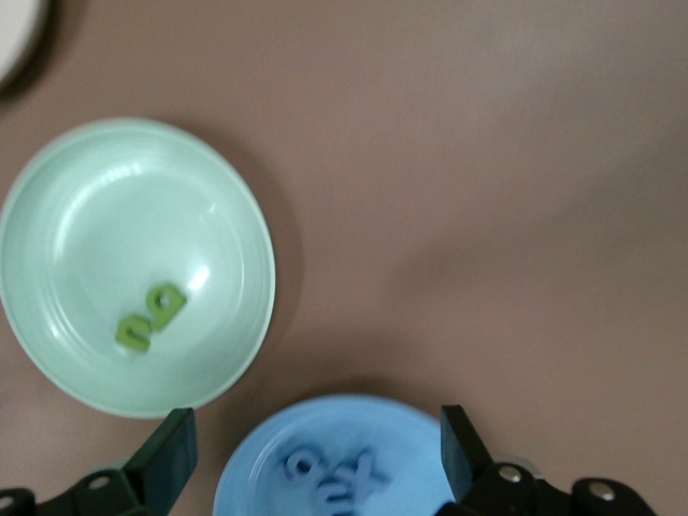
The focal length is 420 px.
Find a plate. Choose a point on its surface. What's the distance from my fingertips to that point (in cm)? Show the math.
Where the fingertips would meet: at (319, 411), depth ≈ 16.4 cm
Plate: at (137, 260), depth ≈ 29.5 cm
Forward = object depth - fingertip depth = 29.5 - 16.4 = 13.1 cm
Right of the fingertips ≈ -13.8 cm
Down from the fingertips ≈ -5.9 cm
Straight-line distance = √(forward² + right² + down²) = √(13.1² + (-13.8)² + (-5.9)²) = 19.9 cm
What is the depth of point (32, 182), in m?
0.279
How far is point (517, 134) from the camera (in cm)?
25.8
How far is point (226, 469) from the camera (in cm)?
28.5
